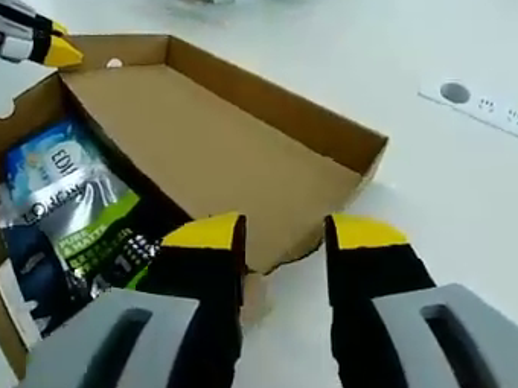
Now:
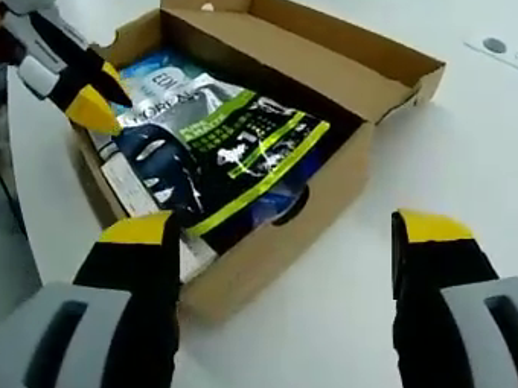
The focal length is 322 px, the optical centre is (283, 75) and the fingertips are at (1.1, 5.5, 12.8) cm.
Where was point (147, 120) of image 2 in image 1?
[34, 221]
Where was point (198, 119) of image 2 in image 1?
[80, 227]
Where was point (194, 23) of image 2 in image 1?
[84, 96]
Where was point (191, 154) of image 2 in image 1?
[67, 277]
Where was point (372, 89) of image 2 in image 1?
[304, 177]
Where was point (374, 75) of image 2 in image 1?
[303, 151]
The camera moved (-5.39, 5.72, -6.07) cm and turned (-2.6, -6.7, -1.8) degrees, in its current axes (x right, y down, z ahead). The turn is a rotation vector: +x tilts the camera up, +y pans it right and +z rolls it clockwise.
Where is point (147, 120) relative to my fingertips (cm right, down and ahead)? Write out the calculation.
Same point in image 1: (34, 221)
Lens distortion: too large to triangulate
Estimated depth ~ 25.8 cm
Right of the camera ~ -11.8 cm
Down from the camera ~ 3.9 cm
From the fingertips = (right, down, depth) - fingertips = (-11.8, 3.9, 25.8) - (1.1, 5.5, 12.8) = (-12.9, -1.6, 13.0) cm
Between the fingers? no
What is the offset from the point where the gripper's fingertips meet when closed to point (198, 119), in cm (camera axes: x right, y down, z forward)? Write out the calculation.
Same point in image 1: (80, 227)
Lens distortion: too large to triangulate
Estimated depth ~ 25.1 cm
Right of the camera ~ -6.8 cm
Down from the camera ~ 3.6 cm
From the fingertips = (right, down, depth) - fingertips = (-6.8, 3.6, 25.1) - (1.1, 5.5, 12.8) = (-7.9, -1.9, 12.3) cm
Between the fingers? no
